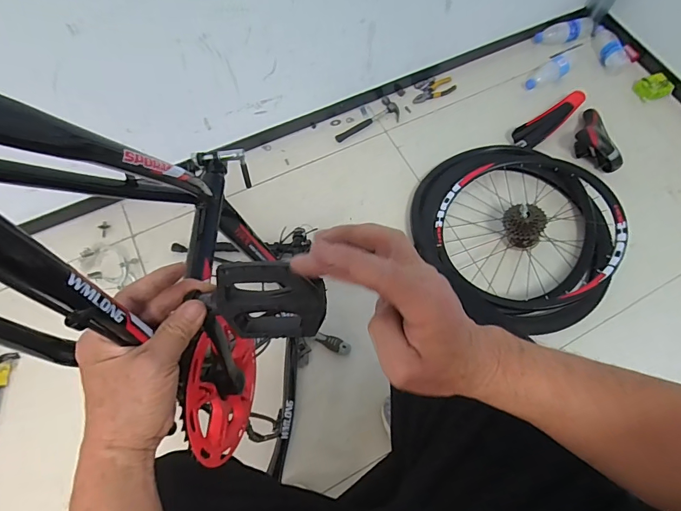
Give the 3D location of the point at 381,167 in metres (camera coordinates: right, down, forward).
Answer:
(0.124, -0.263, 1.189)

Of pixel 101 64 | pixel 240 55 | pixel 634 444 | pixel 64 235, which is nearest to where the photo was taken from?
pixel 634 444

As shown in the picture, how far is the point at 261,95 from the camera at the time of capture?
1078mm

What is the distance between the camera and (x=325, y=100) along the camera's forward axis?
1.197 meters

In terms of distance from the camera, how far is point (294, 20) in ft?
3.042

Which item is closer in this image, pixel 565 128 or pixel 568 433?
pixel 568 433

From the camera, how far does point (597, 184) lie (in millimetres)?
974

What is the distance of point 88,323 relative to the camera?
26.1 cm

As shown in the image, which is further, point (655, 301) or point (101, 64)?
point (655, 301)

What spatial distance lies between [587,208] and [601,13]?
747mm

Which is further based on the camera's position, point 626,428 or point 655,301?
point 655,301

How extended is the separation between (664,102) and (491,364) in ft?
4.550

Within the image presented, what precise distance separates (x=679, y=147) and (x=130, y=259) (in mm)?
1614

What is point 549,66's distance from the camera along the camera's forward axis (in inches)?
48.60

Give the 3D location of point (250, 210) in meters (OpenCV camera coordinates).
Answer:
(-0.247, -0.125, 1.138)

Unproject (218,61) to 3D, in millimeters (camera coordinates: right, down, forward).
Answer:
(-279, -448, 949)

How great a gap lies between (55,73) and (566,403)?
994 millimetres

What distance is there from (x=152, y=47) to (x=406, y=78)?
743 mm

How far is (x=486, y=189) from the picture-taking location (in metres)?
1.136

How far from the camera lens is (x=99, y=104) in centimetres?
91.5

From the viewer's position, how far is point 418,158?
1215mm

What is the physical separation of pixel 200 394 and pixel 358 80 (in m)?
1.044

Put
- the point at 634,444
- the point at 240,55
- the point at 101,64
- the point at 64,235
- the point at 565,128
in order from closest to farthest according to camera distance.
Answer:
the point at 634,444 < the point at 101,64 < the point at 240,55 < the point at 64,235 < the point at 565,128
